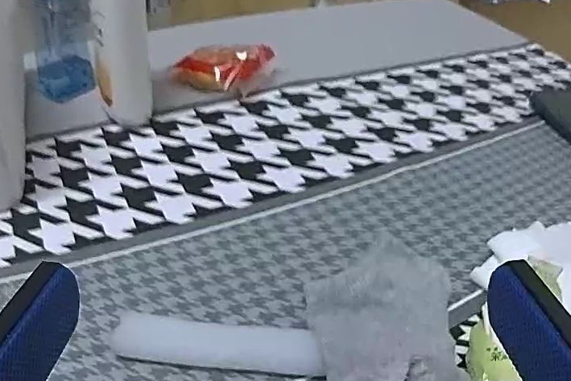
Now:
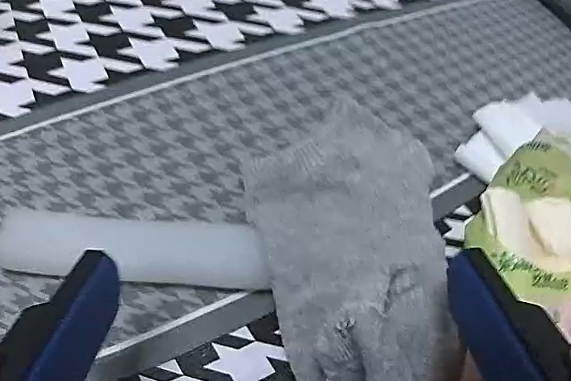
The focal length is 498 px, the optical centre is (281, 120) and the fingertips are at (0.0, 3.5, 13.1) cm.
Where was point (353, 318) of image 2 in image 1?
out of view
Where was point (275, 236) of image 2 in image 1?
[328, 336]
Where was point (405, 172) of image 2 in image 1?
[427, 291]
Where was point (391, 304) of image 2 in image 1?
out of view
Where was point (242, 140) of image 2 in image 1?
[305, 266]
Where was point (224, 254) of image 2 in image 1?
[290, 350]
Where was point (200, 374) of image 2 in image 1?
out of view
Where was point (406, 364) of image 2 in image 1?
out of view
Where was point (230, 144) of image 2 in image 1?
[295, 269]
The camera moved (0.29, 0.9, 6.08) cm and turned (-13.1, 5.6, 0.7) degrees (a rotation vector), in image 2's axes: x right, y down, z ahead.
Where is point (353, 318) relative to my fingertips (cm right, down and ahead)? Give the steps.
Same point in image 1: out of view, so can't triangulate
Depth ≈ 11.1 cm
Right of the camera ≈ 1.7 cm
Down from the camera ≈ 4.7 cm
Offset = (right, down, depth) - fingertips = (1.7, 4.7, 11.1) - (0.0, 3.5, 13.1) = (1.7, 1.2, -2.0) cm
Between the fingers? yes
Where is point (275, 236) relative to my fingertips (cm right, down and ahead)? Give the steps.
Same point in image 1: (328, 336)
Lens distortion: too large to triangulate
Depth ≈ 15.5 cm
Right of the camera = (x - centre x) × depth / focal length = (275 - 281) × 15.5 / 498 = -0.2 cm
Down from the camera = (y - centre y) × depth / focal length = (236 - 120) × 15.5 / 498 = 3.6 cm
Offset = (right, down, depth) - fingertips = (-0.2, 3.6, 15.5) - (0.0, 3.5, 13.1) = (-0.2, 0.1, 2.4) cm
Between the fingers? no
